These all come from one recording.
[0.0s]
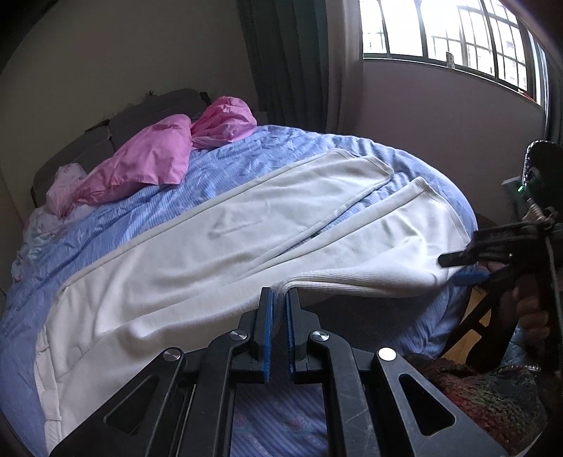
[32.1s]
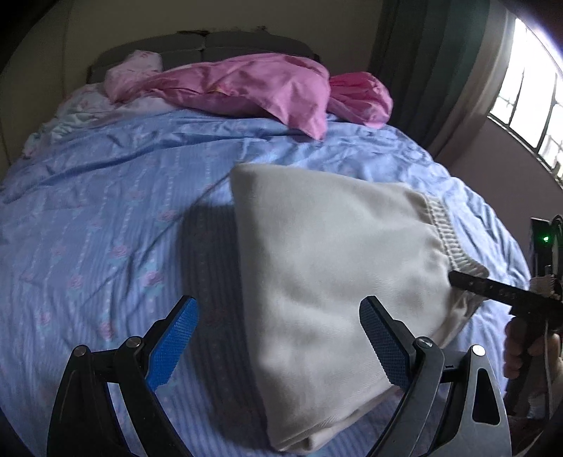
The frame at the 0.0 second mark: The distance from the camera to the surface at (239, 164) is 0.611 meters.
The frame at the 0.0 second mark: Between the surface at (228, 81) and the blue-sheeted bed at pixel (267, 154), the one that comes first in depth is the blue-sheeted bed at pixel (267, 154).
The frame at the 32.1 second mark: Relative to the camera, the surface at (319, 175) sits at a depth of 0.207 meters.
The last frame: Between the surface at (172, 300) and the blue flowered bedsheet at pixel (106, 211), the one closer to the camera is the surface at (172, 300).
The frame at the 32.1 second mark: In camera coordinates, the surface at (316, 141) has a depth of 0.418 meters.
